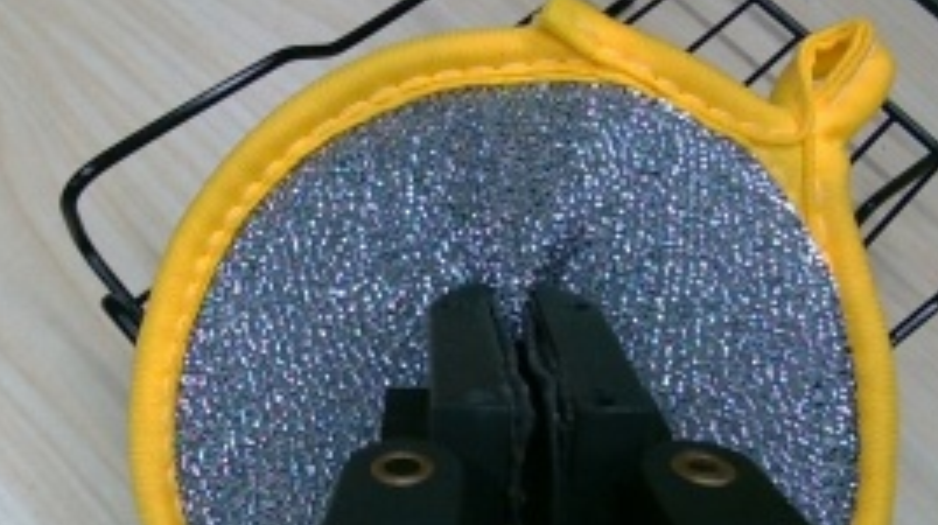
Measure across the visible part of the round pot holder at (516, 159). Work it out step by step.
Real span ≈ 11.7 cm
Edge pixels: (155, 287), (873, 287)
Span in pixels = 873 − 155 = 718 px
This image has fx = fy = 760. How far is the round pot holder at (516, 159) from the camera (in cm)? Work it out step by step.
Distance from the camera = focal length × real span / span in pixels = 760 × 11.7 / 718 = 12.4 cm
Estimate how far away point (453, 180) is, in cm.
11.8
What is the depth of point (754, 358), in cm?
11.8
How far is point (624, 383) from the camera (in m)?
0.081
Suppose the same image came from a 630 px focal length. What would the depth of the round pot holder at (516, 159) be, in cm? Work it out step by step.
Distance from the camera = focal length × real span / span in pixels = 630 × 11.7 / 718 = 10.3 cm
